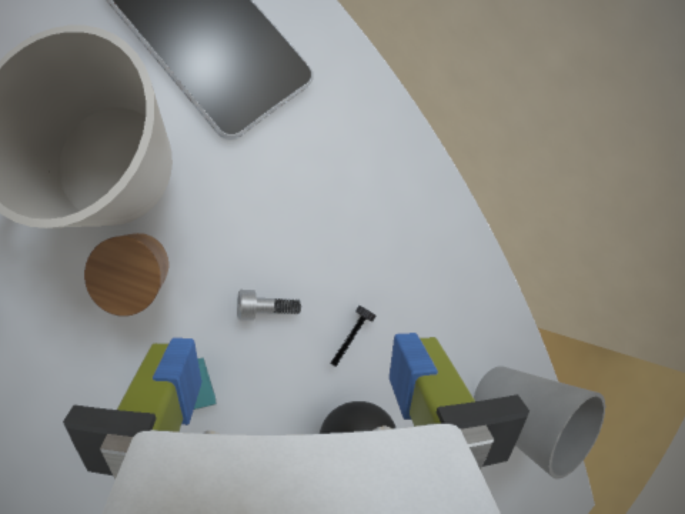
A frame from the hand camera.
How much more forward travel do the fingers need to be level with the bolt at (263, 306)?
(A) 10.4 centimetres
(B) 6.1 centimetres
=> A
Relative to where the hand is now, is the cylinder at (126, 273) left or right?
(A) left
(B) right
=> A
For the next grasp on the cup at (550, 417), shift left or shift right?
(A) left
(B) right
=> B
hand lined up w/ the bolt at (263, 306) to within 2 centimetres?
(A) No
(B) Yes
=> A
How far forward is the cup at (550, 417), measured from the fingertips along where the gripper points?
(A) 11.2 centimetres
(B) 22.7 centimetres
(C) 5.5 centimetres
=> C
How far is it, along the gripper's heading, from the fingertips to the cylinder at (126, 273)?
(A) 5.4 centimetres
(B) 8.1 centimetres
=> A
